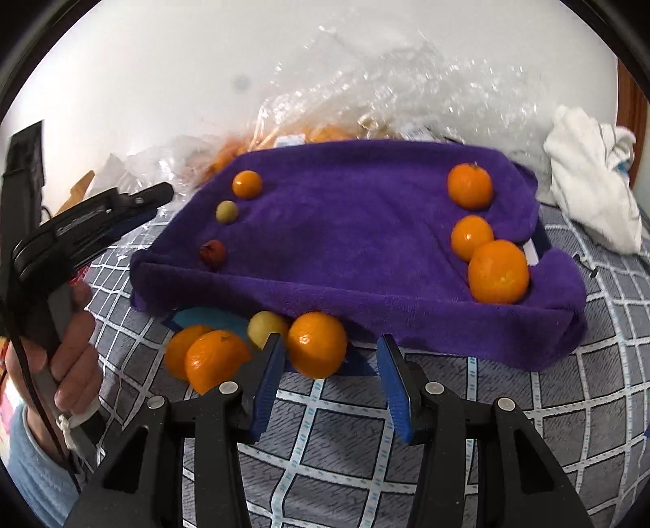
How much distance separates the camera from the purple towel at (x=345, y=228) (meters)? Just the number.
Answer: 0.204
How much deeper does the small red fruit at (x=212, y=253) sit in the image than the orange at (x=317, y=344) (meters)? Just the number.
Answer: 0.077
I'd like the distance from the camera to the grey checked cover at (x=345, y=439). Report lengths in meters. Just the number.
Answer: 0.108
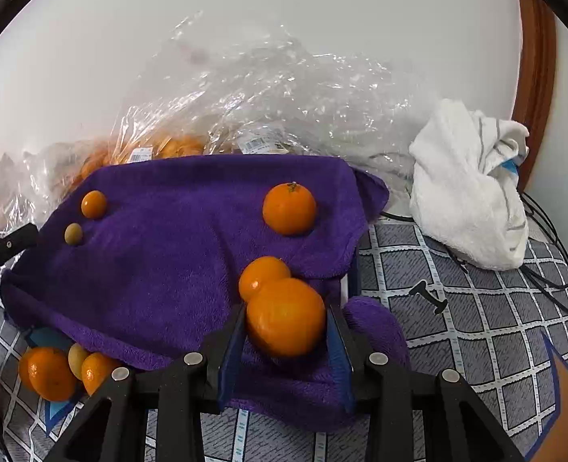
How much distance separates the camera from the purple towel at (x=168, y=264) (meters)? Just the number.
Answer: 0.183
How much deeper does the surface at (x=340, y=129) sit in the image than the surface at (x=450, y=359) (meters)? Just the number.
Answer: 0.191
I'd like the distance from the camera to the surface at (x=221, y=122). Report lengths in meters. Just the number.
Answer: 0.313
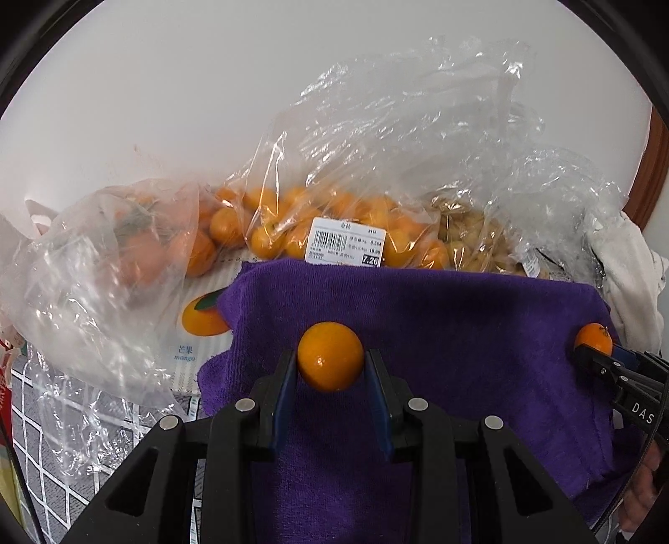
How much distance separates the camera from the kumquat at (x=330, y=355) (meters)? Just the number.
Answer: 0.107
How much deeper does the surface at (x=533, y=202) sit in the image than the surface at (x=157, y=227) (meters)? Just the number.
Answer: 0.036
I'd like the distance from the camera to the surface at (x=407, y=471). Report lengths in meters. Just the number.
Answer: 0.111
